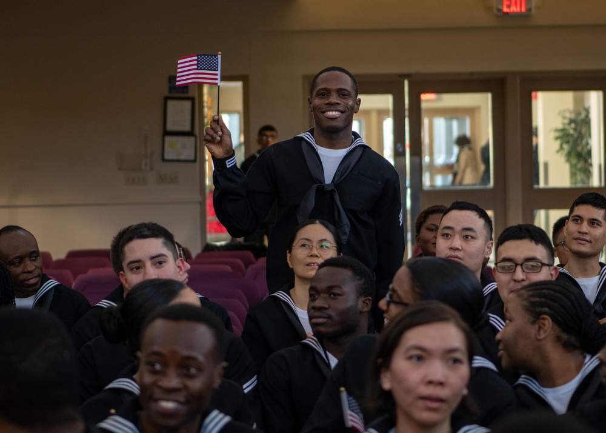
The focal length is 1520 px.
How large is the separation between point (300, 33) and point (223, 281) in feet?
26.1

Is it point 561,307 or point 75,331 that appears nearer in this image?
point 561,307

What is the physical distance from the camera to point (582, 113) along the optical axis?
16.5 m

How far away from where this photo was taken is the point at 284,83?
15.8 metres

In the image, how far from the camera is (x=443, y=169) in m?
16.6

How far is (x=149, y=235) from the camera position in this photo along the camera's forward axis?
5937 mm

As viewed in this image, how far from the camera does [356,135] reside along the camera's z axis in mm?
7152

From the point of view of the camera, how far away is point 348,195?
6637mm

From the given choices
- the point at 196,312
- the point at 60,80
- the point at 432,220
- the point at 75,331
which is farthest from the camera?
the point at 60,80

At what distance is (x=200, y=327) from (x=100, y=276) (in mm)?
4828

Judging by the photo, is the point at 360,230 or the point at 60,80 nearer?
the point at 360,230

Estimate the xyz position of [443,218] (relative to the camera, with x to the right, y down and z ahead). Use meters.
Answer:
(0.63, 0.01, 6.77)

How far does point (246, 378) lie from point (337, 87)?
6.35 feet

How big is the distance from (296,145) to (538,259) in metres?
1.41

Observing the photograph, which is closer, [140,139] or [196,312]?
[196,312]

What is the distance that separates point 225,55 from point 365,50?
4.71ft

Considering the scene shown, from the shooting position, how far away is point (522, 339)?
447 centimetres

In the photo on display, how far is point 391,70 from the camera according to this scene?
15773 mm

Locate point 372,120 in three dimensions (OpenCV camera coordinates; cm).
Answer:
(76, -104, 1653)

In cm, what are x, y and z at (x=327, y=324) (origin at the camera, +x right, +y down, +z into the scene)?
(8, 36, 505)

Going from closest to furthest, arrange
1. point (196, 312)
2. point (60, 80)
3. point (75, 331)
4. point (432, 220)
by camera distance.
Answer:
point (196, 312) → point (75, 331) → point (432, 220) → point (60, 80)

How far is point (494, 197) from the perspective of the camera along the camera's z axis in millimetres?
16437

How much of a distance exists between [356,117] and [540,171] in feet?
6.82
